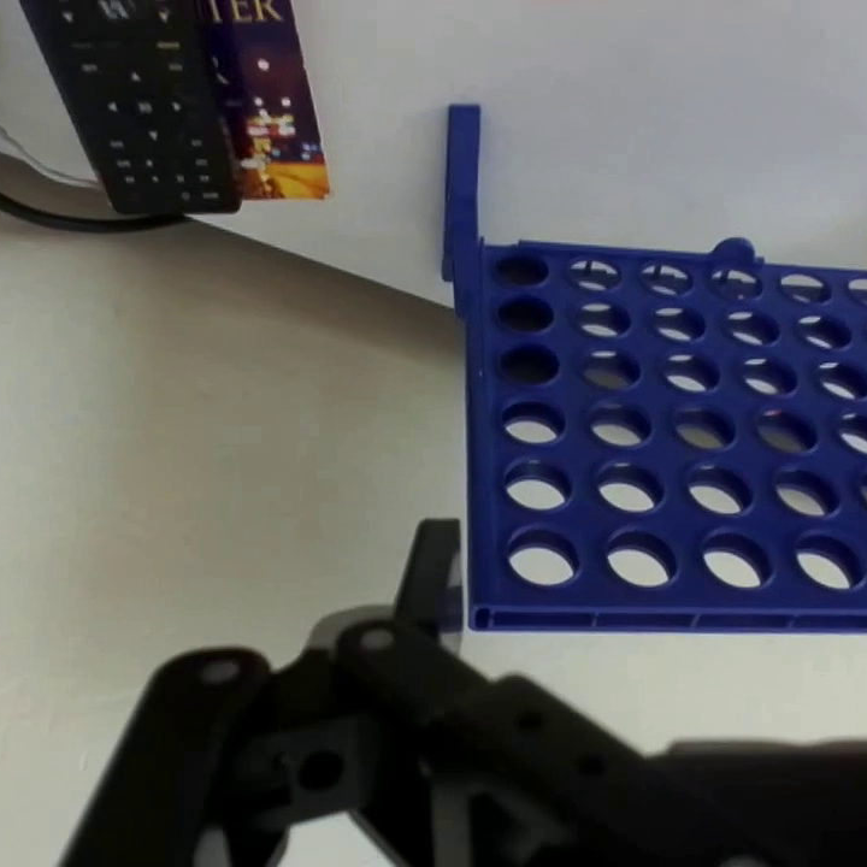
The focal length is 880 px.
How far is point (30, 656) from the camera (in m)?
0.337
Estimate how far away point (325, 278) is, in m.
0.528
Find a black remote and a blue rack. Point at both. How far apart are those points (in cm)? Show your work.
Black remote: pixel (122, 46), depth ≈ 33.3 cm
Blue rack: pixel (742, 413), depth ≈ 29.4 cm
Gap in the image plane ≈ 26.4 cm
Depth gap = 33.3 − 29.4 = 3.9 cm
Distance = √(gap in the image plane² + depth gap²) = √(26.4² + 3.9²) = 26.7 cm
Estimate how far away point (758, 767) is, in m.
0.094
